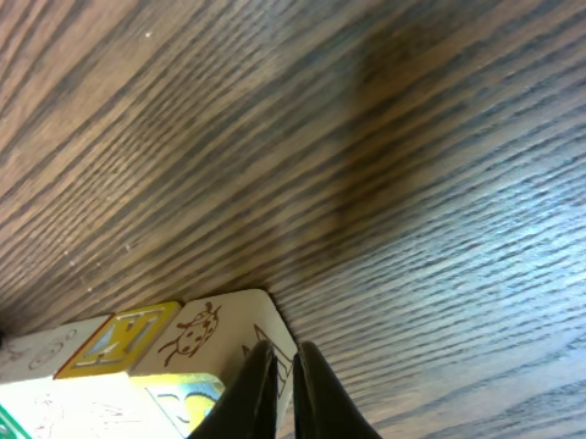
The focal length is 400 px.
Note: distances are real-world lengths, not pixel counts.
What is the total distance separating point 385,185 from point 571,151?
0.120ft

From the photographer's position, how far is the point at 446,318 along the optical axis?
10.4cm

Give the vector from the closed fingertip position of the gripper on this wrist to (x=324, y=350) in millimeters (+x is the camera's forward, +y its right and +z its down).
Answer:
(25, 12, 5)

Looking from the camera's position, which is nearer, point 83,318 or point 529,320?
point 529,320

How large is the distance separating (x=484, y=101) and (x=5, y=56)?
0.12 meters

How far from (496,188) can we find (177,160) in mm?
76

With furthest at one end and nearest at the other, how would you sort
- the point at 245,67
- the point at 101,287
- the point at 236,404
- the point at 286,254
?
the point at 101,287
the point at 286,254
the point at 245,67
the point at 236,404

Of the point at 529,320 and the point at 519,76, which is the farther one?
the point at 529,320

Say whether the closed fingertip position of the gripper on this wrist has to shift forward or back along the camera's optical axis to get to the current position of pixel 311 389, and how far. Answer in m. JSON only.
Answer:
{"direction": "back", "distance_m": 0.026}

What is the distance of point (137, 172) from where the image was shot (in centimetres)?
10.7

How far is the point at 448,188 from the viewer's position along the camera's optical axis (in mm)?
88

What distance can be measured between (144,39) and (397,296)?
0.09 m

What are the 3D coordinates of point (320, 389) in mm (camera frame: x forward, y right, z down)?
(68, 5, 29)

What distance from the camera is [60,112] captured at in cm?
10.4

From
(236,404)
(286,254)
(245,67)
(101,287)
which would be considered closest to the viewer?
(236,404)

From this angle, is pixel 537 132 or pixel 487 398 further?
pixel 487 398

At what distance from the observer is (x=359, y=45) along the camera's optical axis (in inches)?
3.13

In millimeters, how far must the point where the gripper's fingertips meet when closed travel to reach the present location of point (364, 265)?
32

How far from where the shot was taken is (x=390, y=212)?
0.309 ft

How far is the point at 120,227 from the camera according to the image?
0.384 feet

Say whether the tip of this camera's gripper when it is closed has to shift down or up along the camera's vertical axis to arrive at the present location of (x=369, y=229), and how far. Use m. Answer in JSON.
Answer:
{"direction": "up", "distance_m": 0.032}

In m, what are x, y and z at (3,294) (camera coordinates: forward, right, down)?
(0.147, -0.111, 0.029)

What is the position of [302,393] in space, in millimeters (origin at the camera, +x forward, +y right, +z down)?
(76, 2, 33)

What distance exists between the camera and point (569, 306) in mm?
94

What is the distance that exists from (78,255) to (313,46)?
0.10 m

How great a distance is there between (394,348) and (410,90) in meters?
0.07

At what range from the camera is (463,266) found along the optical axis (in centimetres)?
9.6
